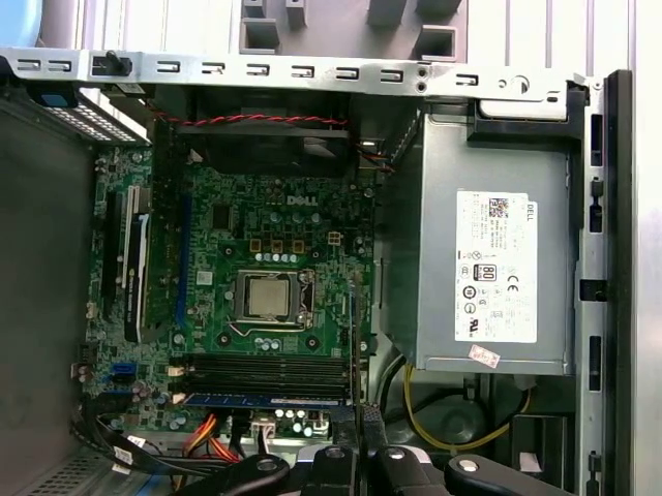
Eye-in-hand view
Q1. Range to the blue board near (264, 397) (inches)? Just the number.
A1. 13.3

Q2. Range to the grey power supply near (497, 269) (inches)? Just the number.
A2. 8.3

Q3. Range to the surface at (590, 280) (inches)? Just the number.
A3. 8.0

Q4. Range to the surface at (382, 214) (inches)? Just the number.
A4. 14.1

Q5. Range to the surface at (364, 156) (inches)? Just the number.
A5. 11.8

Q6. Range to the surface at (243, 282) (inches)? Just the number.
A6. 13.6

